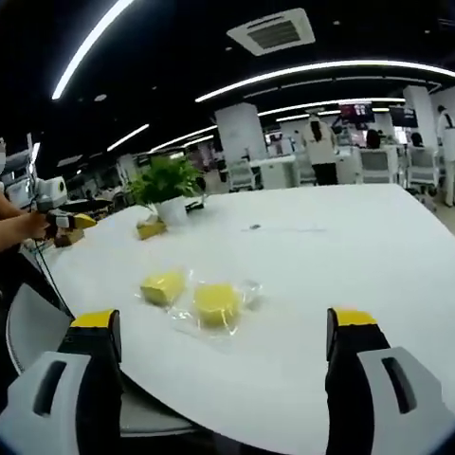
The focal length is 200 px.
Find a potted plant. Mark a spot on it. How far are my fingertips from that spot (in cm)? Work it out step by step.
Where the fingertips would meet: pixel (239, 306), depth ≈ 12.8 cm
Potted plant: pixel (162, 187), depth ≈ 84.6 cm
Ahead = object depth − fingertip depth = 84.6 − 12.8 = 71.8 cm
Right of the fingertips ≈ -27.5 cm
Down from the fingertips ≈ -21.9 cm
Straight-line distance = √(ahead² + right² + down²) = √(71.8² + (-27.5)² + (-21.9)²) = 79.9 cm
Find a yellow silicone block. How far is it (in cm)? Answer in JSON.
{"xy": [217, 302], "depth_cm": 32.4}
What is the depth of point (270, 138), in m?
5.663
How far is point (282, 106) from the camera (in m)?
5.275
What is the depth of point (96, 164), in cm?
488.1
